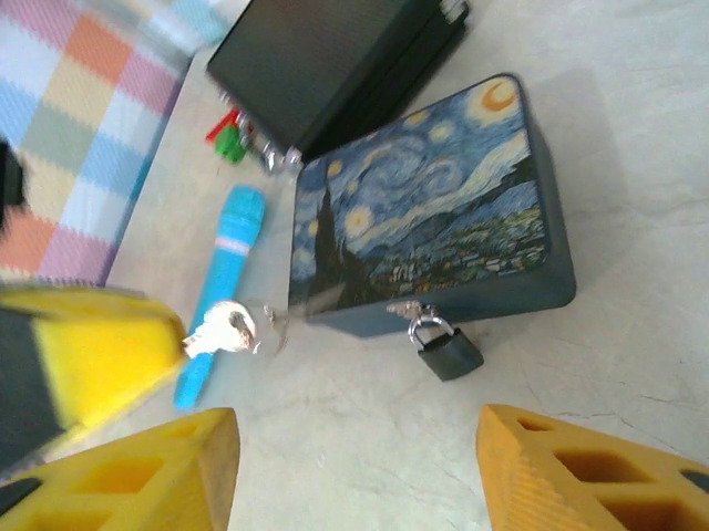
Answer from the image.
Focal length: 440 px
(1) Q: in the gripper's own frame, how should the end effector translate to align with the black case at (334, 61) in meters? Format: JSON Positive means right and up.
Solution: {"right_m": -0.017, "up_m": 0.067}
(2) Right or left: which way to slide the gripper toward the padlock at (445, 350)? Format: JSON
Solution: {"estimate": "right"}
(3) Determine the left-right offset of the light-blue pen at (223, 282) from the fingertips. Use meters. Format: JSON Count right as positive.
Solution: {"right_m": -0.131}
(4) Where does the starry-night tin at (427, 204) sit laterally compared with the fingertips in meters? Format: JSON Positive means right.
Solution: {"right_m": 0.043}
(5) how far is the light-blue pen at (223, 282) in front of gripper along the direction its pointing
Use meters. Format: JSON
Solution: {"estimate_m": 0.321}
